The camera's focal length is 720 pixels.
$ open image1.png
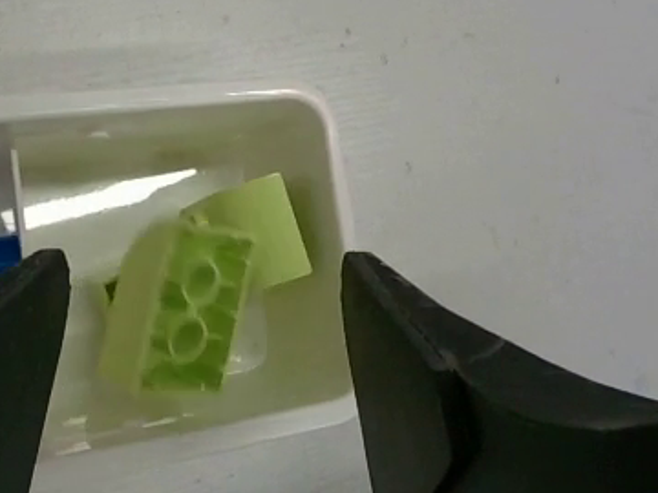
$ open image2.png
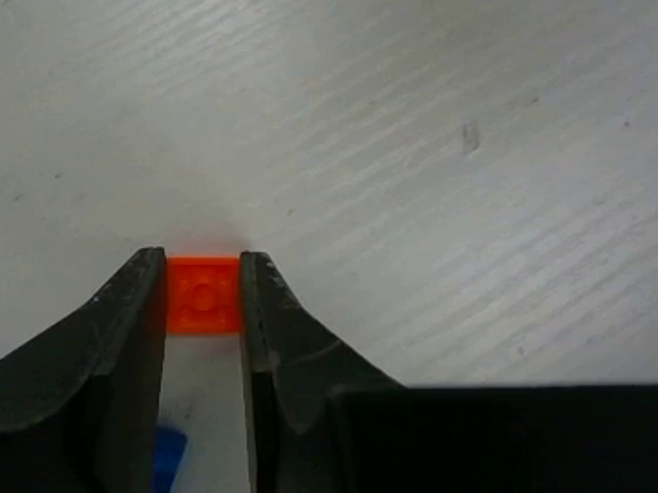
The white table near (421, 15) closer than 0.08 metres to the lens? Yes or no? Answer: No.
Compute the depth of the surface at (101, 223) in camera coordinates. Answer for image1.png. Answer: ~0.235 metres.
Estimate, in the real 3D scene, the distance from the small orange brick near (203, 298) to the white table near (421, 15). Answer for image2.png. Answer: ~0.077 metres.
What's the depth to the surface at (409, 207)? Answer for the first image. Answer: ~0.290 metres.
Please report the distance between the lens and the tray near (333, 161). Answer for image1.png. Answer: ~0.207 metres.
